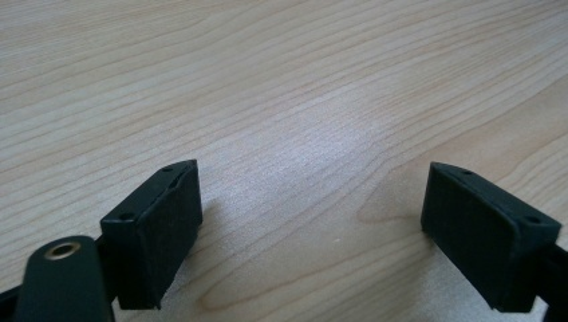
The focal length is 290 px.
<question>Does the spot at column 173, row 307 lie beyond 1.4 in of the camera? Answer yes or no.</question>
<answer>Yes</answer>
<question>Is the spot at column 67, row 179 less than 10 in out from the lens? Answer yes or no.</question>
<answer>Yes</answer>
<question>The spot at column 307, row 274 vs the spot at column 148, row 61: is the first one nearer the camera? Answer yes or no.</question>
<answer>Yes</answer>
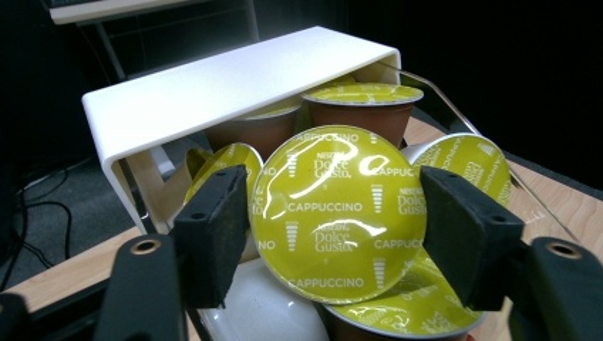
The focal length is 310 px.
<question>Does the spot at column 81, row 192 lie beyond 140 in of the camera? Answer yes or no.</question>
<answer>No</answer>
<question>Is the spot at column 450, row 257 less than 1.7 in out from the lens? Answer yes or no.</question>
<answer>No</answer>
<question>The spot at column 27, row 67 vs the spot at column 538, row 182: is the first one nearer the camera? Answer yes or no.</question>
<answer>No</answer>
